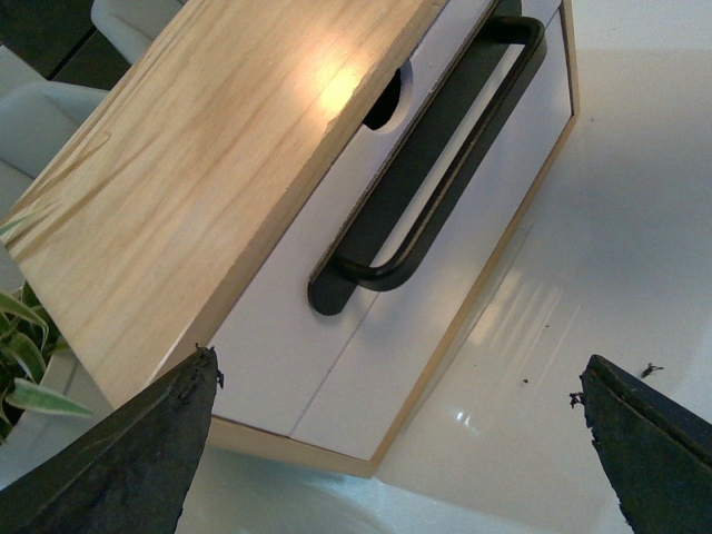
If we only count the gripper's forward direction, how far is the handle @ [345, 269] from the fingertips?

~9.8 cm

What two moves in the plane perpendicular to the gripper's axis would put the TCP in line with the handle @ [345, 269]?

Left 1.3 cm; down 3.0 cm

